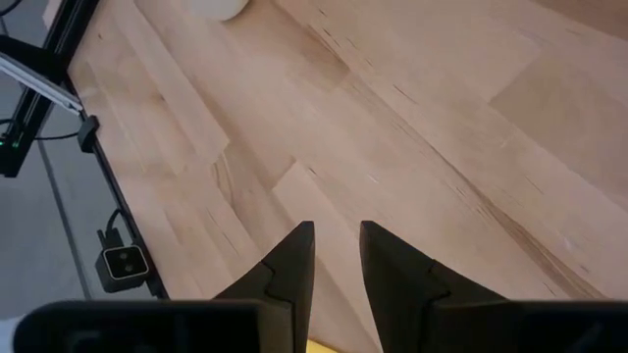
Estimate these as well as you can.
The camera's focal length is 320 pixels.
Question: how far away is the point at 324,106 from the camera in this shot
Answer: 29.5 cm

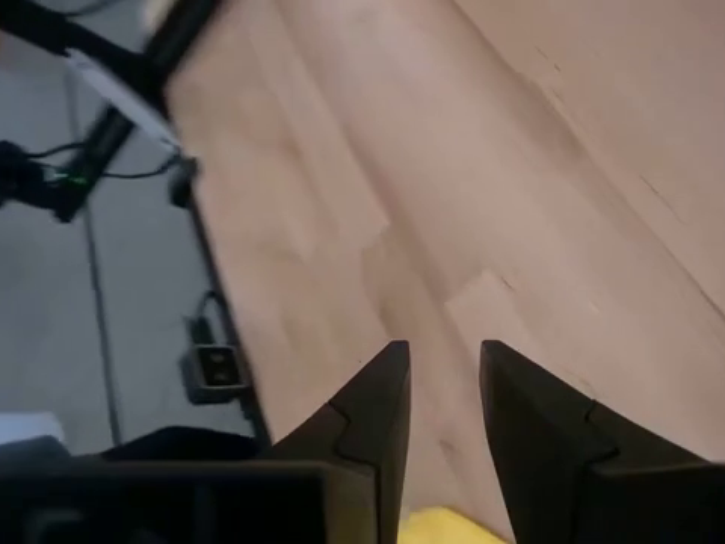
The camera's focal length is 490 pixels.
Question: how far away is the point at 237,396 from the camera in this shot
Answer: 44.9 cm

